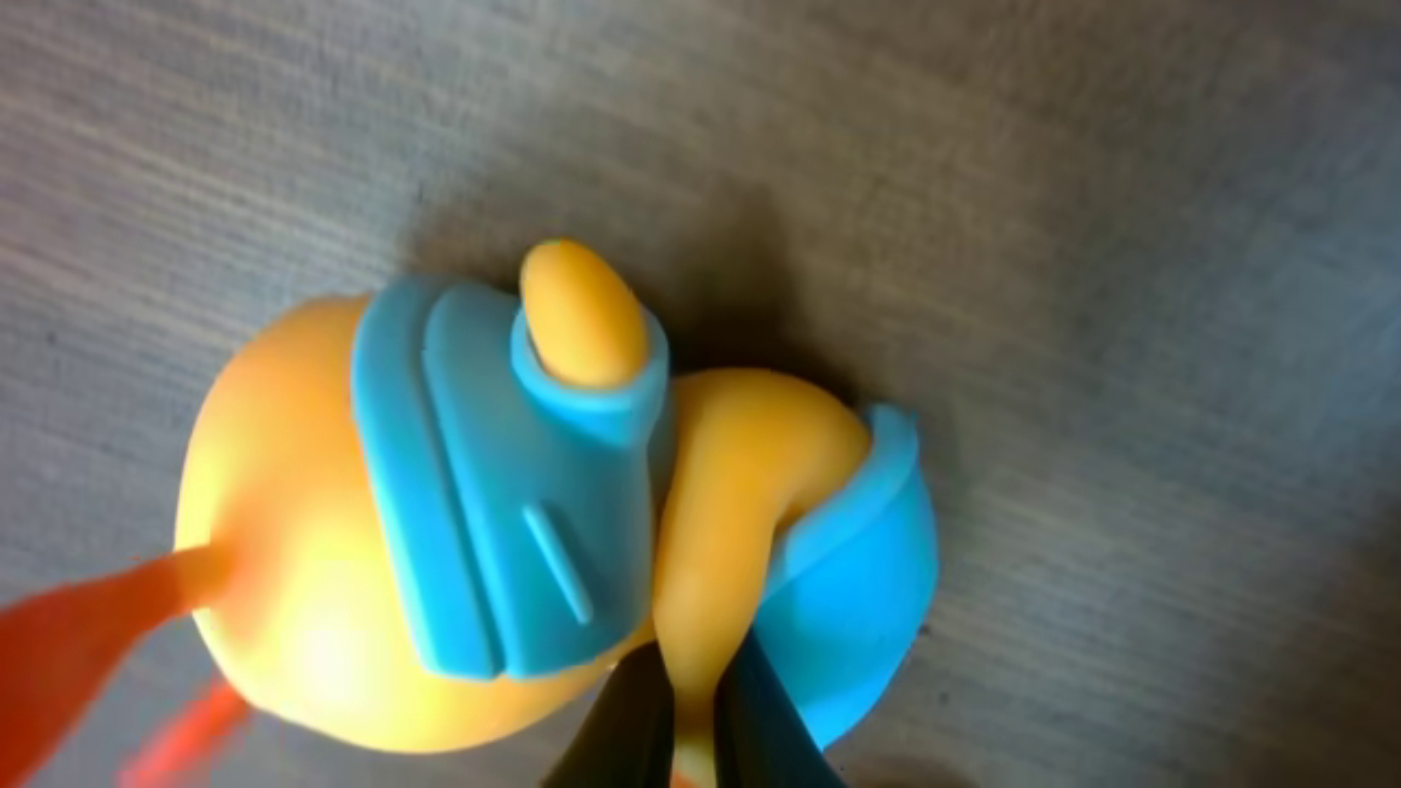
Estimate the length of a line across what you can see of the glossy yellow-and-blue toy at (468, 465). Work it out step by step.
Physical size ≈ 5.6 cm
Edges: (467, 744), (469, 280)
Size in pixels = √((469 - 467)² + (744 - 280)²) = 464 px
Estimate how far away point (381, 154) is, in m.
0.097
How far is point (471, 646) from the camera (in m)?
0.070
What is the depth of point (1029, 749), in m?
0.138
